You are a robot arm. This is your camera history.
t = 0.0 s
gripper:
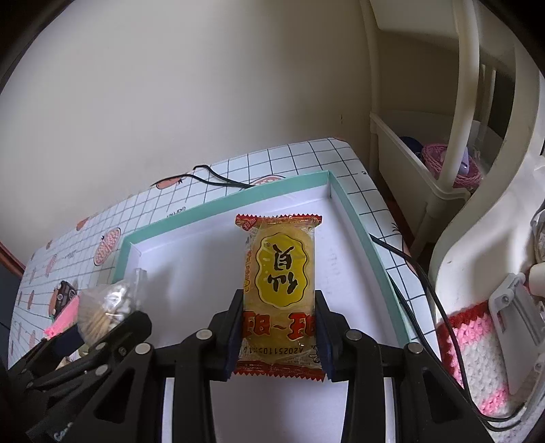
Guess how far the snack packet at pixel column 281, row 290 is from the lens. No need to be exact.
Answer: 104 millimetres
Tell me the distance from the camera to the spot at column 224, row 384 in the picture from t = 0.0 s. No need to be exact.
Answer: 117 millimetres
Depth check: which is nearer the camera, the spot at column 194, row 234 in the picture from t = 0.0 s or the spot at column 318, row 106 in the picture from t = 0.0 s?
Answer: the spot at column 194, row 234 in the picture from t = 0.0 s
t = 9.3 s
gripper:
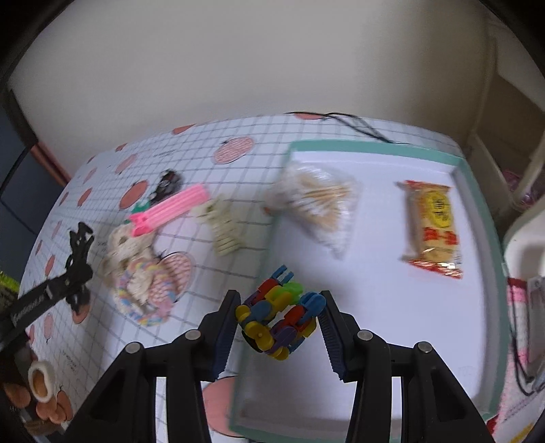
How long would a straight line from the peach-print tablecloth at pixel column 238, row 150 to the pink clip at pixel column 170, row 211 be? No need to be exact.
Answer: 144 millimetres
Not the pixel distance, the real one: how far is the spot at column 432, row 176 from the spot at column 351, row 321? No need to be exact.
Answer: 230 millimetres
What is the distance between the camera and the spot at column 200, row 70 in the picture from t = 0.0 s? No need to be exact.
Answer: 226 millimetres
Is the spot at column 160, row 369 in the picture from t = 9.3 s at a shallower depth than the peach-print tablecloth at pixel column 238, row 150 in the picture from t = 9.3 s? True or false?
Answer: true
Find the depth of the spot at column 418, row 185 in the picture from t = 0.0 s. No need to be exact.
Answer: 202 millimetres
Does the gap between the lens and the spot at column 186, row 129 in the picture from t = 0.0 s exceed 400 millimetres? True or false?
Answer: false
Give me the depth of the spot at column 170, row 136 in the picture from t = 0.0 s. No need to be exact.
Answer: 308 millimetres
